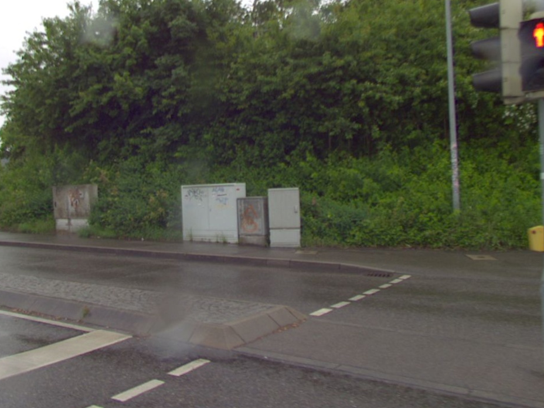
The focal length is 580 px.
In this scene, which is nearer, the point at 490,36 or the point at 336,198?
the point at 490,36

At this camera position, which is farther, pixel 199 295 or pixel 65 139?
pixel 65 139

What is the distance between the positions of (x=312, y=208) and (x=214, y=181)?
3.68m

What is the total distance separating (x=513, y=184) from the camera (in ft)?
54.4

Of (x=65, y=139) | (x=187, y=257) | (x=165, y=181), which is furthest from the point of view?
(x=65, y=139)

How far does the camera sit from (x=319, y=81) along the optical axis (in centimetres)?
1785

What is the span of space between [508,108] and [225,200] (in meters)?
8.72

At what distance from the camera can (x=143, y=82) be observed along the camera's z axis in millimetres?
19507

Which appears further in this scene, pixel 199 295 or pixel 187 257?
pixel 199 295

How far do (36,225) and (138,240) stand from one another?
4937 millimetres

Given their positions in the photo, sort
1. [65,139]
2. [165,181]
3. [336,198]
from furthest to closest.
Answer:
[65,139] > [165,181] > [336,198]

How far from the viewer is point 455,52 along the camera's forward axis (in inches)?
748

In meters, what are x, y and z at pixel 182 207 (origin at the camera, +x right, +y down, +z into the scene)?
(-2.55, 0.09, 16.68)

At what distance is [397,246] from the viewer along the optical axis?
49.8ft

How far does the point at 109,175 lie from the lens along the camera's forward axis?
19.8 metres

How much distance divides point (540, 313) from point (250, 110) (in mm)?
9336

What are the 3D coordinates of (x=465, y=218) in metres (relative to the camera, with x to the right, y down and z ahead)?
(4.54, 0.34, 15.35)

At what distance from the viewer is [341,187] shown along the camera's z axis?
17.1 m

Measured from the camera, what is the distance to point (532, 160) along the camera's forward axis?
17704 millimetres

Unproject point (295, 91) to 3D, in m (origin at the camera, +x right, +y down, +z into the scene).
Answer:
(0.67, -3.22, 17.66)

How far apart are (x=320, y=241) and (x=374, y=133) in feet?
17.9

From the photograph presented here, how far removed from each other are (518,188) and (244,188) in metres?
6.92

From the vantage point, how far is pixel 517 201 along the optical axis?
16.2 meters
